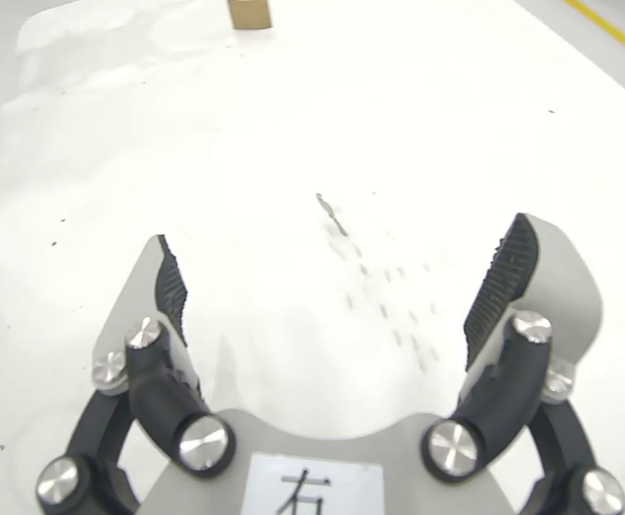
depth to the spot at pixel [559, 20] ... 57 inches
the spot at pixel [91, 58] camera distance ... 14 inches
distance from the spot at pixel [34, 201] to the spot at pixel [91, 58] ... 8 inches
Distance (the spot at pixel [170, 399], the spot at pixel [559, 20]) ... 87 inches
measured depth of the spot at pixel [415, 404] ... 7 inches
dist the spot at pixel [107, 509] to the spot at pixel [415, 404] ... 6 inches
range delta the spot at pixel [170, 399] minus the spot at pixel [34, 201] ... -8 inches
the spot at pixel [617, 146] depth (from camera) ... 10 inches
